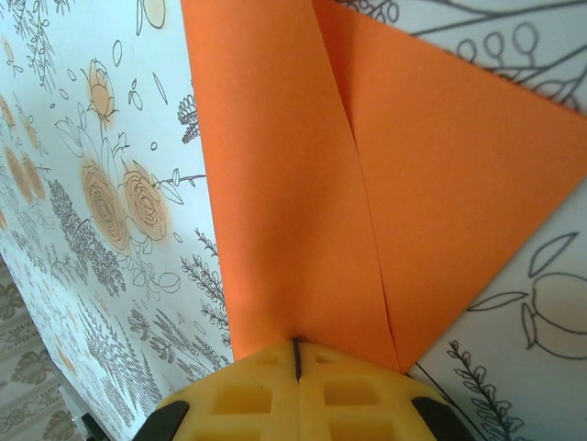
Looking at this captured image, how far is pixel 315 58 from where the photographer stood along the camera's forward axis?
0.198 feet

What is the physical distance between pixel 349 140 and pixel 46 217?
0.821 ft

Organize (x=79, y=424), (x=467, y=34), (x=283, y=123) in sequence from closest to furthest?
(x=467, y=34) < (x=283, y=123) < (x=79, y=424)

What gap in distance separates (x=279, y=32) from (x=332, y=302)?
0.054 metres

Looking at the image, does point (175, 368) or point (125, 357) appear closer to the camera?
point (175, 368)

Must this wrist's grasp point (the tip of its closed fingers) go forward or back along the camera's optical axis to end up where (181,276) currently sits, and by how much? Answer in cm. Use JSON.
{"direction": "forward", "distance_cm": 3.3}

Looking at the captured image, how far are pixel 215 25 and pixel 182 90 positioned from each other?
0.023 meters

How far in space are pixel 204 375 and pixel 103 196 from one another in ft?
0.281

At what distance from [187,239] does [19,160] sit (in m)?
0.191

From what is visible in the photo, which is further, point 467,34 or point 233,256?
point 233,256

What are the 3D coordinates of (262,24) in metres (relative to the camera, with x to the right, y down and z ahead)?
(-0.006, -0.034, 0.062)

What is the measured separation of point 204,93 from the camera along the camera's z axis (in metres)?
0.079

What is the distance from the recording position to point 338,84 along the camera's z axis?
0.197ft

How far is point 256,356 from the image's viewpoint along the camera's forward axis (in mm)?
79

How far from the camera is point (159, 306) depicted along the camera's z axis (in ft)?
0.500

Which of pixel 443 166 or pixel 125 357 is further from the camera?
pixel 125 357

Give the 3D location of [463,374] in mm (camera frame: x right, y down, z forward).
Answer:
(30, 27, 63)

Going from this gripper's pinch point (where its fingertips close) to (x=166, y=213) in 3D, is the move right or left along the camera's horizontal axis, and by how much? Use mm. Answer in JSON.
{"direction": "left", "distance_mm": 43}

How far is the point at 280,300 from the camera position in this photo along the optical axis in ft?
0.288

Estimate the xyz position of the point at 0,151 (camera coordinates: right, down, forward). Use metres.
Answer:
(-0.216, -0.050, 0.258)

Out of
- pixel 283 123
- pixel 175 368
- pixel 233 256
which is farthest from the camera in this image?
pixel 175 368

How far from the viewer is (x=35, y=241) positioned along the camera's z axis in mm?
296

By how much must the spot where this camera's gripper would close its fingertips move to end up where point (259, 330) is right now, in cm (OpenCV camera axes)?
(-1.1, -0.6, 0.3)

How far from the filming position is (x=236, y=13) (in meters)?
0.064

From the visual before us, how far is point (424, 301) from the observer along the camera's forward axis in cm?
6.4

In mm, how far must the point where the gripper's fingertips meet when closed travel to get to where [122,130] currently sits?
90
